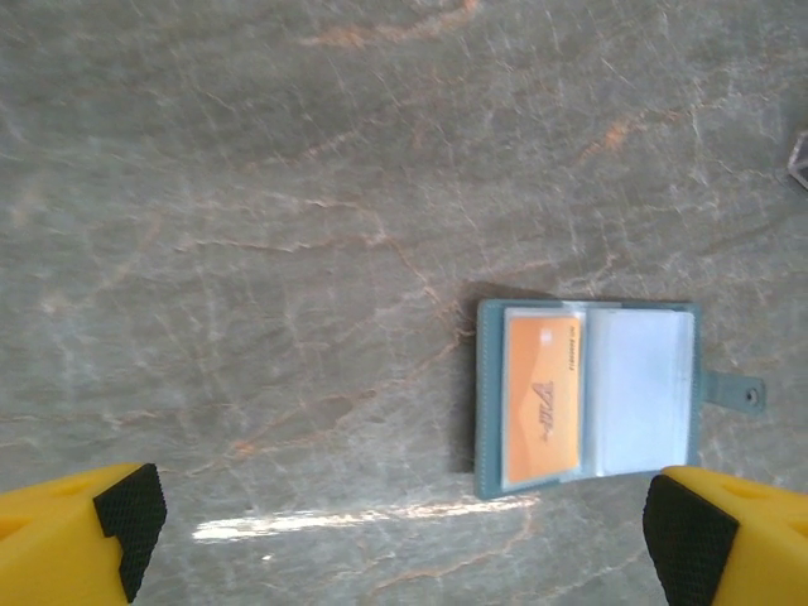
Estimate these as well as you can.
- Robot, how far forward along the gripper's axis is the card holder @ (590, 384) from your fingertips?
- about 0.167 m
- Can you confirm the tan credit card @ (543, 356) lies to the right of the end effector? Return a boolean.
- true
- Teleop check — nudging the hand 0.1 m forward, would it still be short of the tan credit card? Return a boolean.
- true
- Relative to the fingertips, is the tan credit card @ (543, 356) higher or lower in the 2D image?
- higher
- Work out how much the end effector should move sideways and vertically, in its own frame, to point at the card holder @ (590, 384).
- 0.106 m to the right; 0.092 m down
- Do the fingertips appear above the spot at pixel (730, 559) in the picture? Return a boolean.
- true
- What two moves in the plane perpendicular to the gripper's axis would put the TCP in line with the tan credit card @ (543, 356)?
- 0.075 m to the right; 0.071 m down
